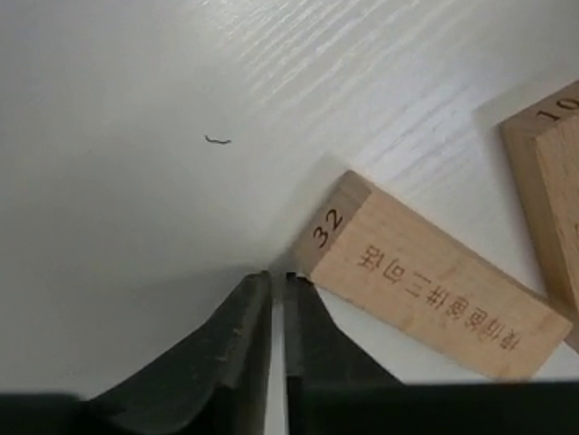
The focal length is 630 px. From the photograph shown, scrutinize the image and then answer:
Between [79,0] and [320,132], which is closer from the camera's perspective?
[79,0]

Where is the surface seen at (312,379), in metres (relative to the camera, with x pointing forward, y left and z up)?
(0.082, -0.003, -0.021)

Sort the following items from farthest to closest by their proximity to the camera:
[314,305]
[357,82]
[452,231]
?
[452,231] → [357,82] → [314,305]

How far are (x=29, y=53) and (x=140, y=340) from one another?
68 millimetres

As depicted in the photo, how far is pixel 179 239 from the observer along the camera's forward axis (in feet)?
0.466

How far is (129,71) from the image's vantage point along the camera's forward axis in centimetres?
12.5

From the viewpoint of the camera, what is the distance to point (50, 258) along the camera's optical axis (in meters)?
0.136

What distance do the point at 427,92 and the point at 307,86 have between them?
1.12 inches

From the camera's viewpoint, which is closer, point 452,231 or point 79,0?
point 79,0

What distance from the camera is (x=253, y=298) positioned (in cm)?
12.2

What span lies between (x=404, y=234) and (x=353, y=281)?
0.016 meters

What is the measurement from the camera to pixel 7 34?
117mm

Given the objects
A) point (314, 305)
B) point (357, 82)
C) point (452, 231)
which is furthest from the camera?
point (452, 231)

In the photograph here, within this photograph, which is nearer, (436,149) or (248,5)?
(248,5)

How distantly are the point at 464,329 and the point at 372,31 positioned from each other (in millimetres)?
75

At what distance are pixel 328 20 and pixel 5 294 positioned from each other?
9.0 cm

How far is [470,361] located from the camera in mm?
160

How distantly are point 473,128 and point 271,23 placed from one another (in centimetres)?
5.5

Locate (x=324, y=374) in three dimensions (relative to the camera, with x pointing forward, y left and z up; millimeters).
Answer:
(85, -5, -21)

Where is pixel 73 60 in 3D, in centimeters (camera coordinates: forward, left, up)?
(12.2, 4.2, 3.0)

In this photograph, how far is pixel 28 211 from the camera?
131mm

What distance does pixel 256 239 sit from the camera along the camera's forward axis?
0.147 m

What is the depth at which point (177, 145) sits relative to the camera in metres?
0.134
